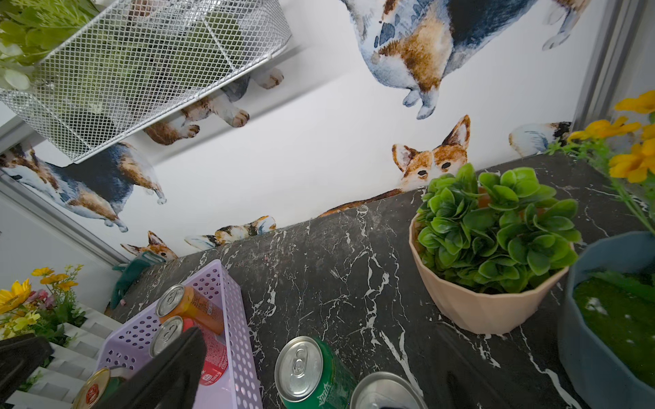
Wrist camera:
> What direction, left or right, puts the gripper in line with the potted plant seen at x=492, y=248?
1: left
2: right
2
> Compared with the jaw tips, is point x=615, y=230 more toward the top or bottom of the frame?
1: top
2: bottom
1
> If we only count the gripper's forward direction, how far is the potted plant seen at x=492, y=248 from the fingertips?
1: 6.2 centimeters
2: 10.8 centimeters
2
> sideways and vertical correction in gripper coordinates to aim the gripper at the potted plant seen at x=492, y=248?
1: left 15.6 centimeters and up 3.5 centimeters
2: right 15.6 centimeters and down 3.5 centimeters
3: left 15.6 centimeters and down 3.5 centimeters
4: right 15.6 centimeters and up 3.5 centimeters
2
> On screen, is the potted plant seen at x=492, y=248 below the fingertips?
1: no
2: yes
1
